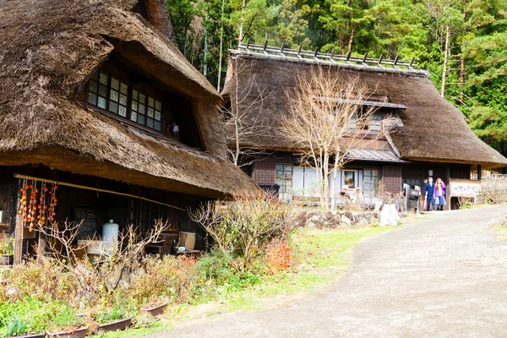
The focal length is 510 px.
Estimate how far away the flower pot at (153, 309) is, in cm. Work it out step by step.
Edge pixels: (141, 310), (168, 304)
True size ≈ 39.5 cm
Size in the image = √((168 - 141)² + (310 - 304)²) = 28 px
Depth = focal length × true size / size in the image = 510 × 39.5 / 28 = 719.5 cm
